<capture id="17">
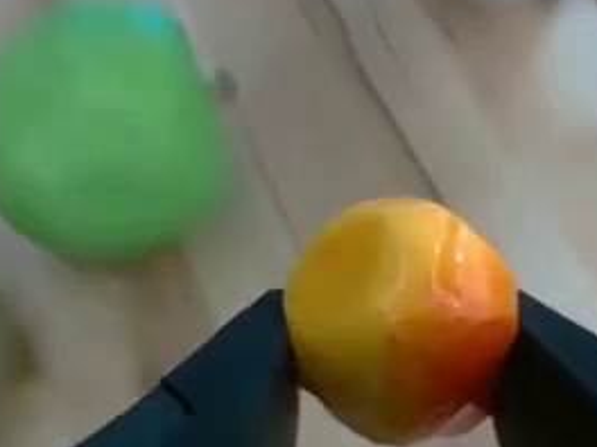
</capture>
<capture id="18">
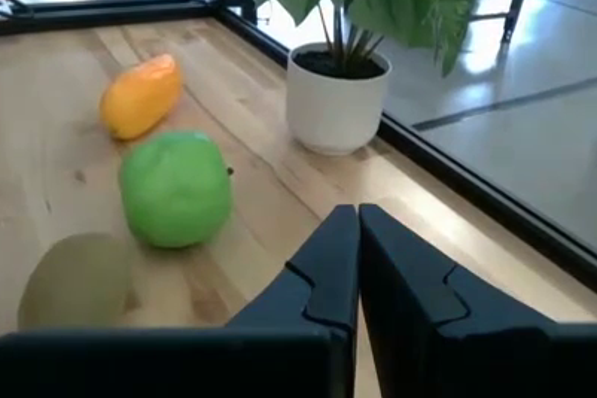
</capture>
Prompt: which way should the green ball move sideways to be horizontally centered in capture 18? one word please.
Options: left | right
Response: right

